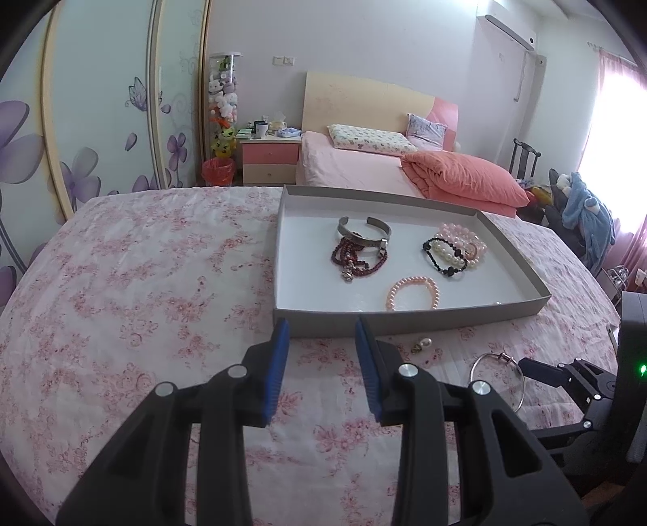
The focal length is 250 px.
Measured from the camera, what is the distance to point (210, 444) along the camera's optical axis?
0.148 ft

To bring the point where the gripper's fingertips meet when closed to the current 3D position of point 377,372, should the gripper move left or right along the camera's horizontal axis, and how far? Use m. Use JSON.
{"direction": "right", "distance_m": 0.019}

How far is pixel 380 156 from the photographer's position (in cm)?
164.8

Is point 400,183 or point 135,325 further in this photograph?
point 400,183

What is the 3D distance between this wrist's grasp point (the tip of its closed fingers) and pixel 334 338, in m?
0.07

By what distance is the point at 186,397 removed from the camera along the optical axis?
63mm

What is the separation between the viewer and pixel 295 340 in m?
0.19

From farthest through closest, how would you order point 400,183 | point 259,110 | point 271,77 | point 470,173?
point 259,110
point 271,77
point 400,183
point 470,173

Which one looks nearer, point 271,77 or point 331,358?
point 331,358

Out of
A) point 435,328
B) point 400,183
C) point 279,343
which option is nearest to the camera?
point 279,343

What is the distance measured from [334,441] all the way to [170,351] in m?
0.14

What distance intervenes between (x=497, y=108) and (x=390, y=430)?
124.77 inches

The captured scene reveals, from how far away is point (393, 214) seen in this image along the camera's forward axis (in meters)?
0.34

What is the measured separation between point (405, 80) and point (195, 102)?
182.7 centimetres

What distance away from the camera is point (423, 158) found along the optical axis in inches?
48.62

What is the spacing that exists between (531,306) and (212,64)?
2260 mm

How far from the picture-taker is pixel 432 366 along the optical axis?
0.587 ft

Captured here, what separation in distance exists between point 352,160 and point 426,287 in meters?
1.40

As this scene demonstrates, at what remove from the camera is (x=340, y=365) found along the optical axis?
0.18m

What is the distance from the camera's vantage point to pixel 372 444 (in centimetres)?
13.0

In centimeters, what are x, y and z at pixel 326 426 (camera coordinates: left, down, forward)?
(-0.3, 10.7, 13.9)

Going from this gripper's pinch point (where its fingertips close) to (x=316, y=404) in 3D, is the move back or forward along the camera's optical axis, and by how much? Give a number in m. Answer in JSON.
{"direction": "forward", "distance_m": 0.020}

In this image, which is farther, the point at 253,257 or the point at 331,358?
the point at 253,257

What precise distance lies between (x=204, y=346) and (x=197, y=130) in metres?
2.16

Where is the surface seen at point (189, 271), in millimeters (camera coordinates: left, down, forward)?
(135, 7, 227)

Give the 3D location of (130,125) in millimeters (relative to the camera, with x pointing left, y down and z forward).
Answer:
(944, -678, 794)

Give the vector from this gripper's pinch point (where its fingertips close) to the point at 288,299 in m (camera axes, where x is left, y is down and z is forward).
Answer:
(0.030, -0.004, 0.086)
